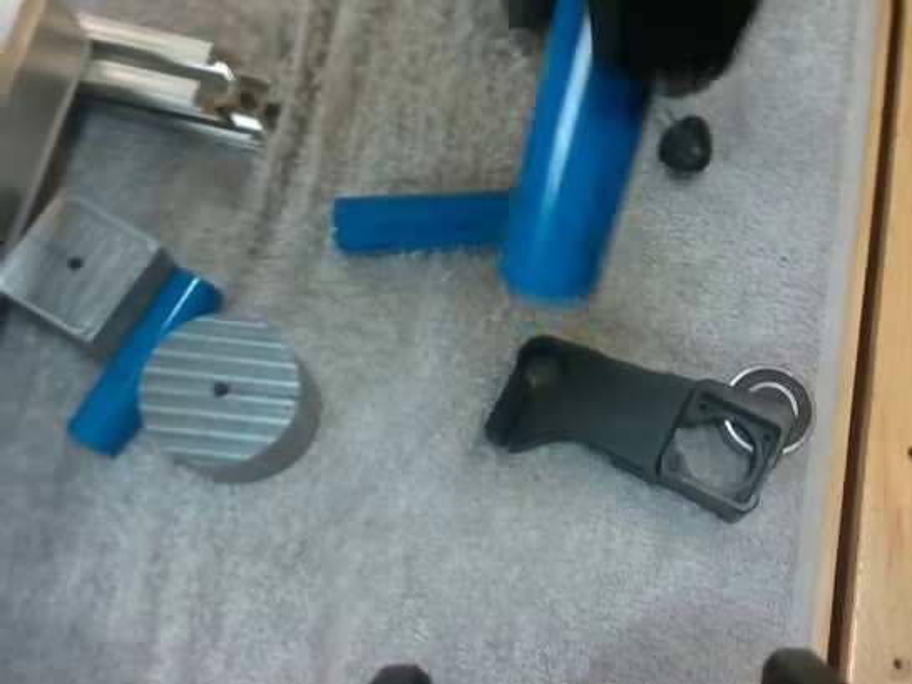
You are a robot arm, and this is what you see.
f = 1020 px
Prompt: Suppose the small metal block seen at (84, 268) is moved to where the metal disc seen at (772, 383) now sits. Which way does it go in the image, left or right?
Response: right

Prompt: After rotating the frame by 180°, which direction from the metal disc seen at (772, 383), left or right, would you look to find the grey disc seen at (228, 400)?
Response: right

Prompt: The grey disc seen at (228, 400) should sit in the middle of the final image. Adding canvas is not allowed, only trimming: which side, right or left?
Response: right

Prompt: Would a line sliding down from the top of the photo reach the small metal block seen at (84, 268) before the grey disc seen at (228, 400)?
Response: yes

